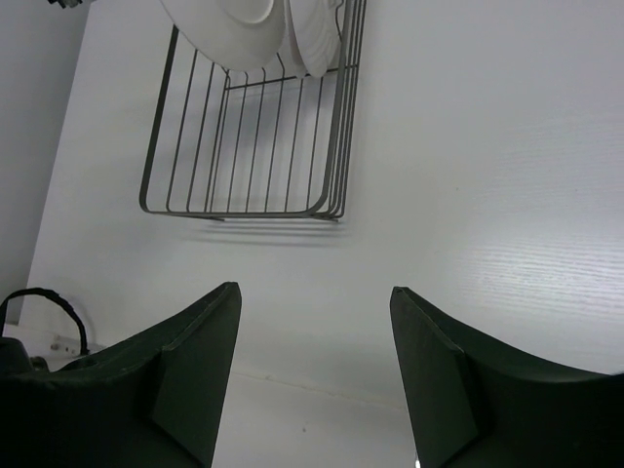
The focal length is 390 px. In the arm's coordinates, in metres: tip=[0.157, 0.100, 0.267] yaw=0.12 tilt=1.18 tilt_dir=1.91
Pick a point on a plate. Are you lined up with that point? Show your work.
Plate: pixel (237, 33)
Where the gripper would land, going straight down: (442, 323)
Gap right in the image ≈ -0.121 m
Gap up in the image ≈ 0.248 m
Image right, in the arm's axes = (cos(yaw), sin(yaw)) = (cos(0.12), sin(0.12)) = (0.993, 0.120)
Image up, in the arm's axes = (-sin(yaw), cos(yaw)) = (-0.120, 0.993)
Move = gap right × image right + gap up × image up = -0.121 × (0.993, 0.120) + 0.248 × (-0.120, 0.993) = (-0.150, 0.232) m
New position = tip + move = (0.157, 0.100) + (-0.150, 0.232) = (0.007, 0.332) m
Length of the move = √((-0.150)² + 0.232²) = 0.276 m
Lined up (within 0.02 m)? 0.276 ≥ 0.02, so no
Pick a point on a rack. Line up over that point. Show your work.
Rack: pixel (254, 143)
Where the gripper would land, going straight down: (442, 323)
Gap right in the image ≈ -0.227 m
Gap up in the image ≈ 0.250 m
Image right, in the arm's axes = (cos(yaw), sin(yaw)) = (cos(0.12), sin(0.12)) = (0.993, 0.120)
Image up, in the arm's axes = (-sin(yaw), cos(yaw)) = (-0.120, 0.993)
Move = gap right × image right + gap up × image up = -0.227 × (0.993, 0.120) + 0.250 × (-0.120, 0.993) = (-0.255, 0.221) m
New position = tip + move = (0.157, 0.100) + (-0.255, 0.221) = (-0.098, 0.321) m
Length of the move = √((-0.255)² + 0.221²) = 0.337 m
Lined up before moving (within 0.02 m)? 0.337 ≥ 0.02, so no
